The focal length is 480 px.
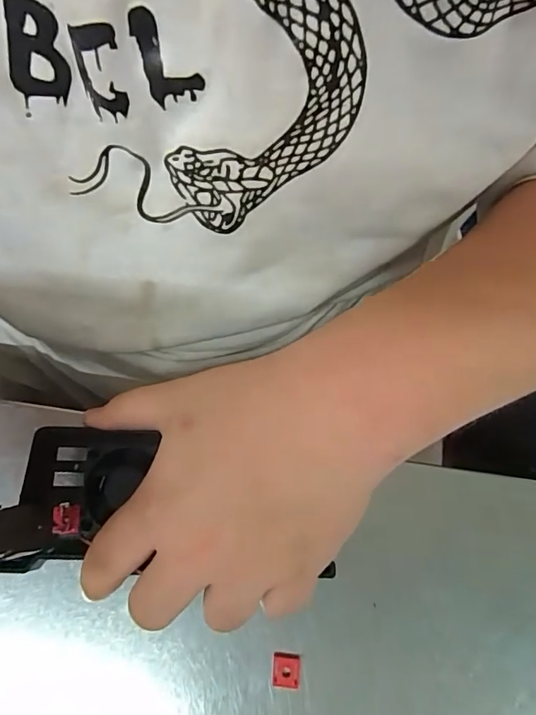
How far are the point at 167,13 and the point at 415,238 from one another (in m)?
0.145

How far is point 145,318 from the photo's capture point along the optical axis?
0.269 metres

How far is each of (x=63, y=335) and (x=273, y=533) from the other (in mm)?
178

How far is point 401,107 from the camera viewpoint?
0.178 meters

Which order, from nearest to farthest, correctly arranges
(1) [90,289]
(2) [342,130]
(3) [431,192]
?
(2) [342,130] < (3) [431,192] < (1) [90,289]

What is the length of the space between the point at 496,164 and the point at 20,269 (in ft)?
0.750

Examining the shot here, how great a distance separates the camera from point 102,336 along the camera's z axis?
27.4 centimetres

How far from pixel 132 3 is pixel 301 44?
0.180 ft

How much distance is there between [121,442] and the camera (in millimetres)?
225

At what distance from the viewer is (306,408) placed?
182mm

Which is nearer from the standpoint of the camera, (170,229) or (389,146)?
(389,146)

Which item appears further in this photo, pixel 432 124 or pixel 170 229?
pixel 170 229

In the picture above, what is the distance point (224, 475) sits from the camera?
6.89 inches

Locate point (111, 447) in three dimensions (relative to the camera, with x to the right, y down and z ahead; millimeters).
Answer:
(-75, 43, 225)

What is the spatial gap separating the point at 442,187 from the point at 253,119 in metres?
0.091

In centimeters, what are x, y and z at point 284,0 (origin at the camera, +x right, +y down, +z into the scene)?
(0.5, -10.8, 14.7)

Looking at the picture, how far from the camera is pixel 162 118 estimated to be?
0.622 ft

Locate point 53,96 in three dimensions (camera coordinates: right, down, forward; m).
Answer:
(-0.083, -0.100, 0.182)

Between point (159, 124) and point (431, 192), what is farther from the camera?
point (431, 192)

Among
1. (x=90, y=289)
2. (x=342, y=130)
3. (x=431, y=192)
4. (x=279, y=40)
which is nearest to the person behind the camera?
(x=279, y=40)

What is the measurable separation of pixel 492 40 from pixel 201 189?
11.8 centimetres

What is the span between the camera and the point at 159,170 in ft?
0.703

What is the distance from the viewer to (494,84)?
6.79 inches
